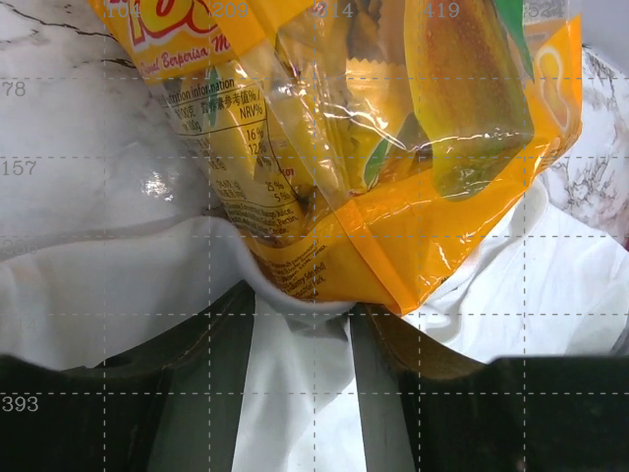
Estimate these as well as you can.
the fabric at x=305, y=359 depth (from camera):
6.1 in
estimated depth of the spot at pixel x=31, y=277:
3.8 in
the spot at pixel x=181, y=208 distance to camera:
5.1 in
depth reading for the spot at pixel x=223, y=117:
3.7 in
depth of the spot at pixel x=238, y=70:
3.4 in
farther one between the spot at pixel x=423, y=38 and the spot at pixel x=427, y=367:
the spot at pixel x=423, y=38
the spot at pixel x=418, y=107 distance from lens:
3.9 in
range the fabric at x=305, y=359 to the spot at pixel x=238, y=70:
4.4 in
